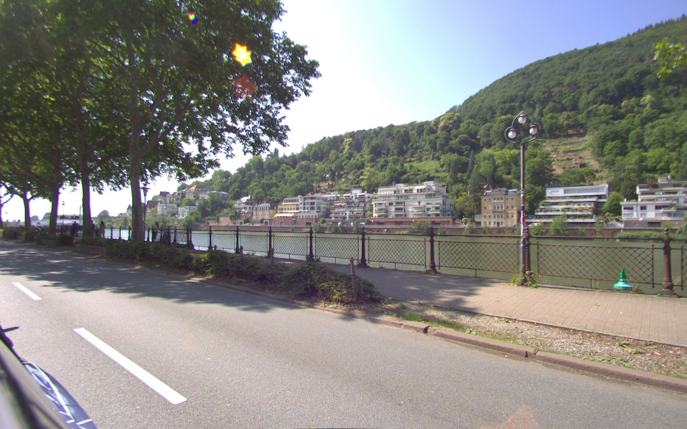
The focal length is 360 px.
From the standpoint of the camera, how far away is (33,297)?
276 inches

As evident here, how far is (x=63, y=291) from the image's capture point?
7.86 m

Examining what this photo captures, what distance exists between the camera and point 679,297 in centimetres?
669

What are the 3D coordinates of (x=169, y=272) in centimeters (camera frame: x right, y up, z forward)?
(-547, -187, 1156)

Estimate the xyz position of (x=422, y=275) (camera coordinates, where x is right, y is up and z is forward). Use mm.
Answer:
(2329, -1681, 9888)

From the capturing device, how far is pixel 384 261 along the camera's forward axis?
1130cm

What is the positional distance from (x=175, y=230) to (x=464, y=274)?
20572mm

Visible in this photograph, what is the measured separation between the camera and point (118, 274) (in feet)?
36.5

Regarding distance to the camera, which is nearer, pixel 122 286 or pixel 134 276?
pixel 122 286

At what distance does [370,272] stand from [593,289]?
17.7 feet

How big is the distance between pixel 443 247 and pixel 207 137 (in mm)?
20976

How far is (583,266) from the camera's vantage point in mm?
7788

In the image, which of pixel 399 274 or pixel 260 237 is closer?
pixel 399 274

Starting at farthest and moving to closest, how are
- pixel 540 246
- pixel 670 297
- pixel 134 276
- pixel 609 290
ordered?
pixel 134 276, pixel 540 246, pixel 609 290, pixel 670 297

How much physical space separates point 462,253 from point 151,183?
40.3 meters

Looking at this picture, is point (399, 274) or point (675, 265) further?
point (399, 274)

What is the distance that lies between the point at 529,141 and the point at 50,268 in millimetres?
15272

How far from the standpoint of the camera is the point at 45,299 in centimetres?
697

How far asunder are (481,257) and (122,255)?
1396cm

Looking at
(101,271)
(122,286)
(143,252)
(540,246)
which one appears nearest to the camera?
(540,246)

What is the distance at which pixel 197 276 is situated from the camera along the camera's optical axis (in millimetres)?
10444

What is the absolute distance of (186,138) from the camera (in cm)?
2852

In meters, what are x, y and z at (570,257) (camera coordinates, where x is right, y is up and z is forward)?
(5.24, -0.96, 8.06)
